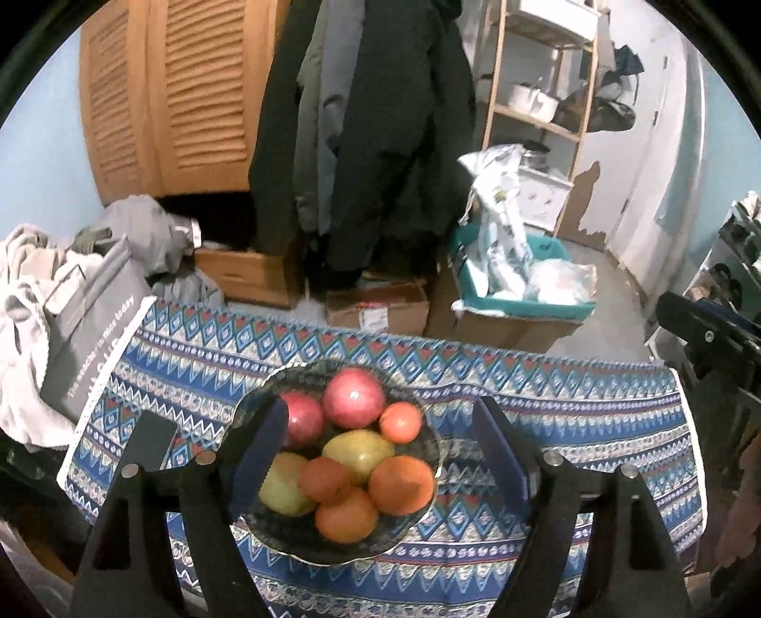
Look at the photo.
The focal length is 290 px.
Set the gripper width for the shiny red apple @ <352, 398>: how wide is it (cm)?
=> It measures about 6.8 cm.
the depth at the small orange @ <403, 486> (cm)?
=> That's 23.8 cm.
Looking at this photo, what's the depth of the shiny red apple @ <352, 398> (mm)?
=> Roughly 302 mm.
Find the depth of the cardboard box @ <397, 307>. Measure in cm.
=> About 79.2 cm from the camera.
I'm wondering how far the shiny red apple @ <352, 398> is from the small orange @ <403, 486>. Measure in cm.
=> Roughly 10.7 cm.
